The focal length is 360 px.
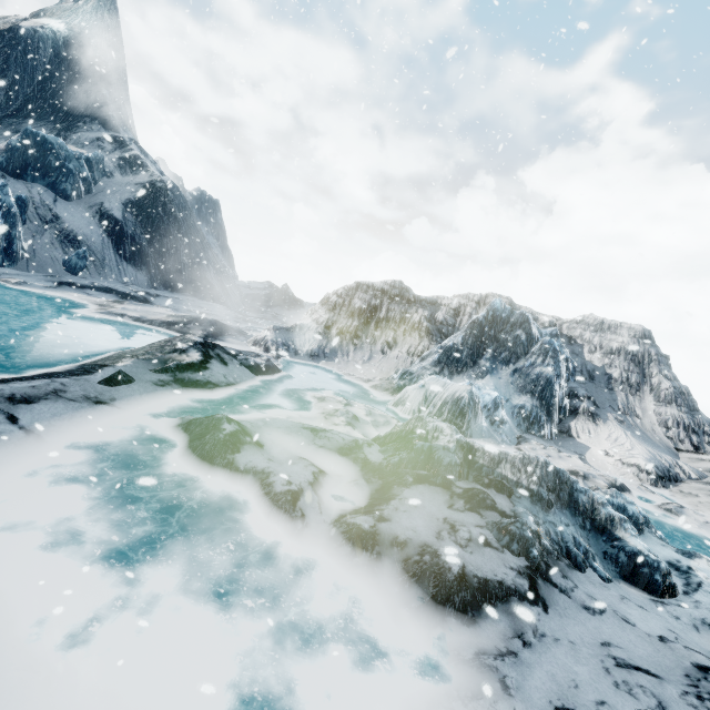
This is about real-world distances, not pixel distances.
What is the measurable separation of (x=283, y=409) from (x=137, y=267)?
26996 millimetres

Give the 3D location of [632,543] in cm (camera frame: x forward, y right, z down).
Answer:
(552, 432, 292)

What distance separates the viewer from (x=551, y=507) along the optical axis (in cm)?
585

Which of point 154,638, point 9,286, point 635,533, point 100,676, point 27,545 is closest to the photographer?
point 100,676

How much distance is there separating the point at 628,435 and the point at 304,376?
12.4m

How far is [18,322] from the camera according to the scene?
11758mm

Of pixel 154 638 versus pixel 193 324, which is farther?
pixel 193 324

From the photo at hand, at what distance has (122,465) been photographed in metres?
5.36

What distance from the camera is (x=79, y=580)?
340 cm

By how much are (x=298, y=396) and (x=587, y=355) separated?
48.0ft

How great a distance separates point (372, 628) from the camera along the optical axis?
364cm

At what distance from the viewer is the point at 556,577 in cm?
457

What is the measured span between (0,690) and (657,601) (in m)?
7.08

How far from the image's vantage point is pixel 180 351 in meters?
9.95

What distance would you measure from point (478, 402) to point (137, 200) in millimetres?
35122

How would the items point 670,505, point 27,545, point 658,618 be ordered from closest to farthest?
point 27,545, point 658,618, point 670,505

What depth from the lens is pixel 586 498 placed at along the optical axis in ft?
20.1

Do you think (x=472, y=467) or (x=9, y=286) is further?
(x=9, y=286)

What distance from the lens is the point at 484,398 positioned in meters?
12.9

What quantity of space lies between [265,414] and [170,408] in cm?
205

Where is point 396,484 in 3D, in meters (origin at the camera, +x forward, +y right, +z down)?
(5.92, 0.69, 2.15)

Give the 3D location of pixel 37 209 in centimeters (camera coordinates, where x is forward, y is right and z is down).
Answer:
(2567, -2298, -1055)

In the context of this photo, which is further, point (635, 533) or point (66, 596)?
point (635, 533)
